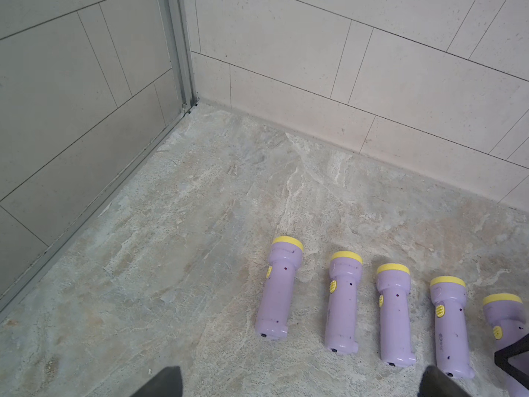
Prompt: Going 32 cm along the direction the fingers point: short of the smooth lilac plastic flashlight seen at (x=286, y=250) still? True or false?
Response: false

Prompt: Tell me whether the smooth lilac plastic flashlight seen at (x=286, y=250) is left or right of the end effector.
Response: left

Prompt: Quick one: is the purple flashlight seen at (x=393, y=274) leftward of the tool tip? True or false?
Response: false

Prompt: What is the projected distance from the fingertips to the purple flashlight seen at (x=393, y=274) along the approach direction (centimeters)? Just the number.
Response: 21.7

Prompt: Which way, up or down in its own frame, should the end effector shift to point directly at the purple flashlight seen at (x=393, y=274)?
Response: down

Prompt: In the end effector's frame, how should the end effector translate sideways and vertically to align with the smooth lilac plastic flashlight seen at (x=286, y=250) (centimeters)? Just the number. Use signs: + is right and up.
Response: [-1.8, -7.9]

